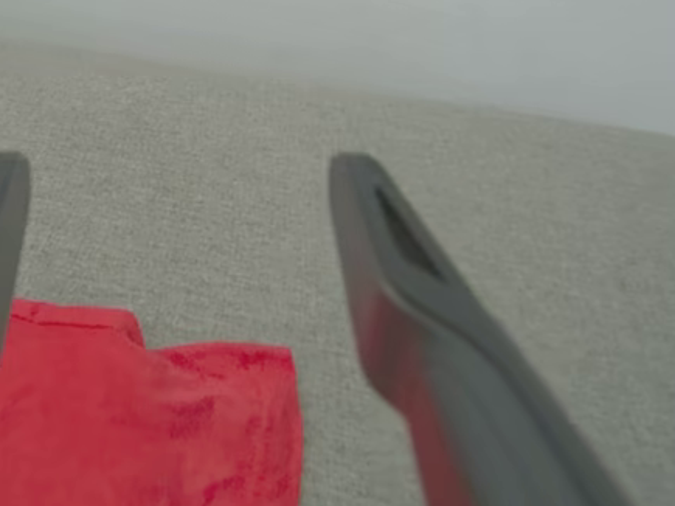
| pixel (311, 492) depth | 26.8 cm |
| pixel (644, 308) distance from pixel (311, 492) | 17.9 cm |
| Euclidean distance pixel (391, 478) to pixel (596, 6) | 46.9 cm |
| pixel (595, 39) range from camera | 63.8 cm |
| distant one of pixel (596, 6), pixel (284, 284) | pixel (596, 6) |
| sensor-to-pixel (337, 499) distance | 26.9 cm |
| pixel (391, 478) depth | 27.9 cm |
| pixel (644, 308) camera distance | 36.6 cm |
